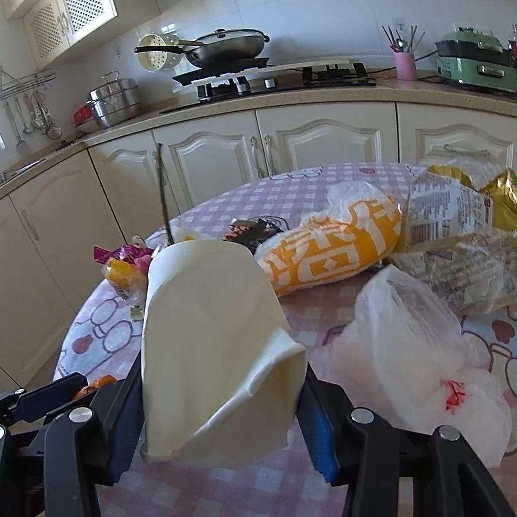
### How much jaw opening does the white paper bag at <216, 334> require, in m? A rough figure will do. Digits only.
0.05

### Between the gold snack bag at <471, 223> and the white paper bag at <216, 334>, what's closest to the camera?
white paper bag

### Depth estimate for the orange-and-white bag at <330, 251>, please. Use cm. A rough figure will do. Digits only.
20

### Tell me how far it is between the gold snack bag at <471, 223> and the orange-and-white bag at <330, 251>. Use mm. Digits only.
117

